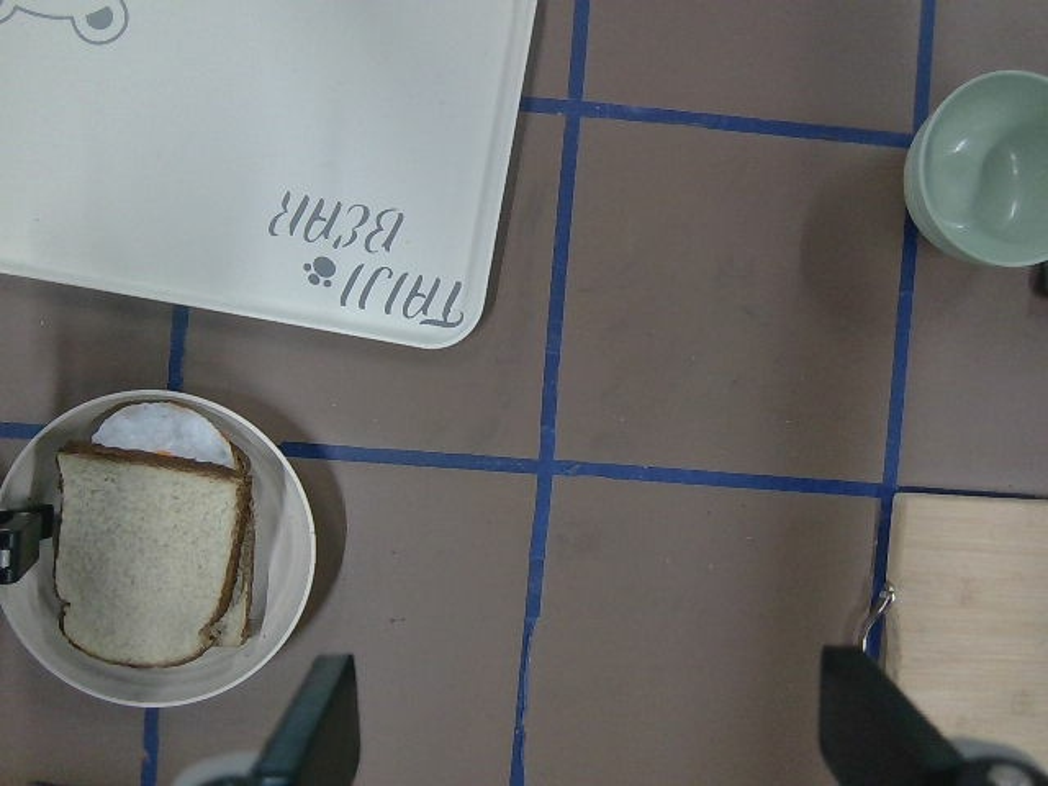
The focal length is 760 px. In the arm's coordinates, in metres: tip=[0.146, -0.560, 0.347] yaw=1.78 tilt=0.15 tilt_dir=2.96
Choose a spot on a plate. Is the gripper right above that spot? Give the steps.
Plate: pixel (285, 539)
Going straight down, the gripper lands at: (518, 496)
Error right in the image ≈ -0.153 m
Error up in the image ≈ -0.024 m
Image right, in the arm's axes = (cos(yaw), sin(yaw)) = (cos(1.78), sin(1.78)) = (-0.208, 0.978)
Image up, in the arm's axes = (-sin(yaw), cos(yaw)) = (-0.978, -0.208)
Move = error right · image right + error up · image up = -0.153 · (-0.208, 0.978) + (-0.024) · (-0.978, -0.208) = (0.055, -0.145) m
Goal = tip + move = (0.146, -0.560) + (0.055, -0.145) = (0.201, -0.705) m
Distance to move = √(0.055² + (-0.145)²) = 0.155 m
Lined up (within 0.02 m)? 0.155 ≥ 0.02, so no
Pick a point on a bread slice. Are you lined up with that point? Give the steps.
Bread slice: pixel (154, 524)
Going straight down, the gripper lands at: (518, 496)
Error right in the image ≈ -0.221 m
Error up in the image ≈ -0.006 m
Image right, in the arm's axes = (cos(yaw), sin(yaw)) = (cos(1.78), sin(1.78)) = (-0.208, 0.978)
Image up, in the arm's axes = (-sin(yaw), cos(yaw)) = (-0.978, -0.208)
Move = error right · image right + error up · image up = -0.221 · (-0.208, 0.978) + (-0.006) · (-0.978, -0.208) = (0.052, -0.215) m
Goal = tip + move = (0.146, -0.560) + (0.052, -0.215) = (0.198, -0.775) m
Distance to move = √(0.052² + (-0.215)²) = 0.221 m
Lined up (within 0.02 m)? 0.221 ≥ 0.02, so no
